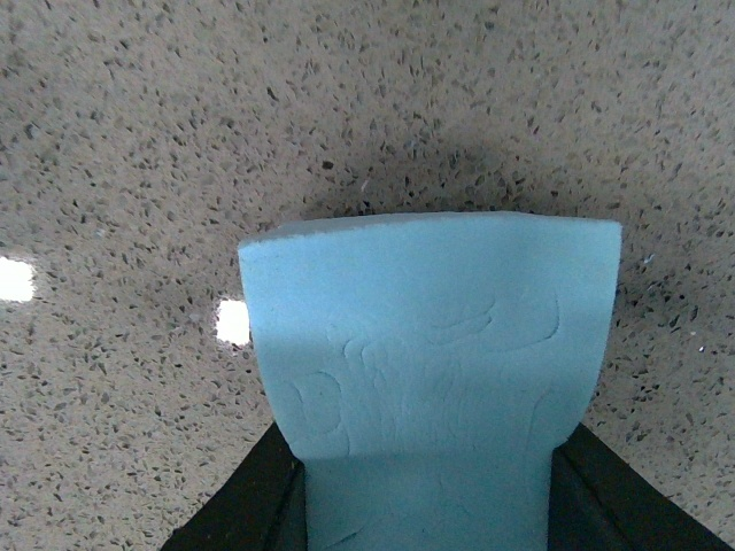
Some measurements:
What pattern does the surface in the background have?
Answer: It is grey with many small dark speckles.
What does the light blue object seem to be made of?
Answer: Foam or a similar soft material
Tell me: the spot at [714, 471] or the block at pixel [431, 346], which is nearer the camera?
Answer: block at pixel [431, 346]
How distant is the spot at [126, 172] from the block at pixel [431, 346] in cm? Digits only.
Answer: 10.9
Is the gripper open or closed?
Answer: The gripper is partly open, with its black fingers on either side of the light blue object.
